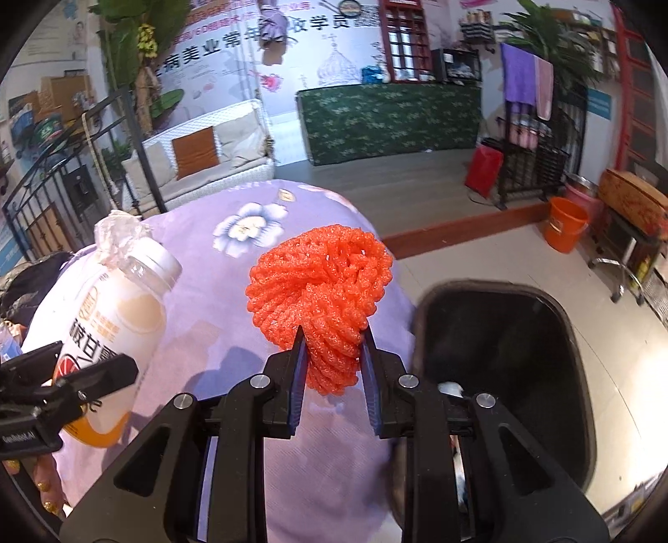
more distant of the point at column 338, row 166 / the point at column 411, row 241:
The point at column 338, row 166
3D distance between the point at column 338, row 166 and the point at column 363, row 87:
0.79 m
farther target (the point at column 470, row 285, the point at column 301, row 250):
The point at column 470, row 285
range the point at column 411, row 241 to the point at column 547, row 297:
1.02 m
